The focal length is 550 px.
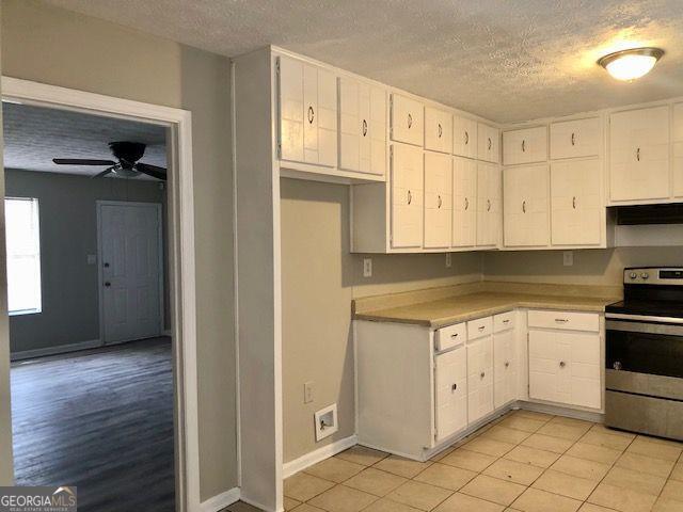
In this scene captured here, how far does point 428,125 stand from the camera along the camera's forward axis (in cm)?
364

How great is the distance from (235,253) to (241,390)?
2.35 feet

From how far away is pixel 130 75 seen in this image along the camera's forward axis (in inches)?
94.5

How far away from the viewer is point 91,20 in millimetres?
2266

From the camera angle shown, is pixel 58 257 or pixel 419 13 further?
pixel 58 257

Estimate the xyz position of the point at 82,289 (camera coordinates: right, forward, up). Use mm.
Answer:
(-3407, 7184, -443)

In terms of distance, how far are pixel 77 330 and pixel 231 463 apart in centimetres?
518

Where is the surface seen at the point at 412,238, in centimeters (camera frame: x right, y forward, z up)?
(46, 351, 11)

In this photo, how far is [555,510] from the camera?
263cm

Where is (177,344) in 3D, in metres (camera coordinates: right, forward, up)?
(-0.79, 2.63, -0.42)

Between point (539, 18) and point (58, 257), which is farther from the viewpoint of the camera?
point (58, 257)

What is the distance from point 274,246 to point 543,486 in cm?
189

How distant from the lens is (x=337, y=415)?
3383 mm

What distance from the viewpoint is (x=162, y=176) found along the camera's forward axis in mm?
5012

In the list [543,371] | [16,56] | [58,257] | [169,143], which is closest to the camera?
[16,56]

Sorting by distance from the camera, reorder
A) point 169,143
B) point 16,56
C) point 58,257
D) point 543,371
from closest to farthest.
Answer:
point 16,56
point 169,143
point 543,371
point 58,257

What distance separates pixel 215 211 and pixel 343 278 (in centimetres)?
101

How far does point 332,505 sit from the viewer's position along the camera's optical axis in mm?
2740

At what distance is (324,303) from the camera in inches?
130

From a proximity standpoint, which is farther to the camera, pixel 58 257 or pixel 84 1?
pixel 58 257

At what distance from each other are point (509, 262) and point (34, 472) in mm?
3869

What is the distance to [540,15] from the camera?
91.0 inches

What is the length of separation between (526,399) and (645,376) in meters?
0.86
